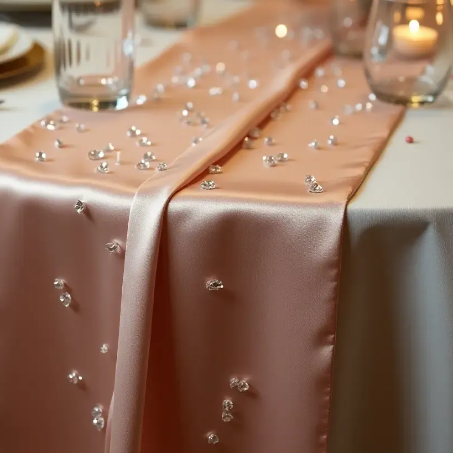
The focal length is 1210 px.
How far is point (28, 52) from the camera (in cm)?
137.4
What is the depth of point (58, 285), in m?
1.081
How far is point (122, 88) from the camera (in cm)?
124.6
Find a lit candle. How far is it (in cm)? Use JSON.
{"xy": [414, 39], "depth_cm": 125.0}
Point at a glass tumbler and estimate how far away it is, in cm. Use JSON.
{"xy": [93, 35], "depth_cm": 124.4}
